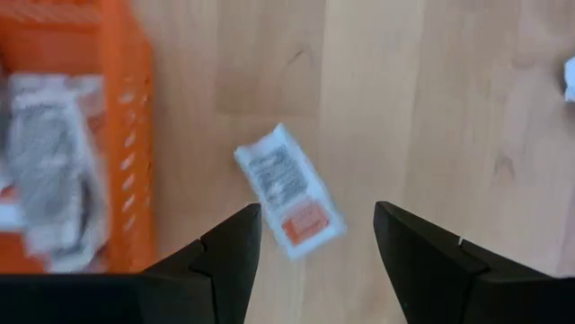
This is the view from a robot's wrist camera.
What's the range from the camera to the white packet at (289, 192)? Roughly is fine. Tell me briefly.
I'd estimate 14cm.
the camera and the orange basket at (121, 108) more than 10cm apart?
No
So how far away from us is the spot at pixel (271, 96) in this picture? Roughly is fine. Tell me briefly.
13cm.
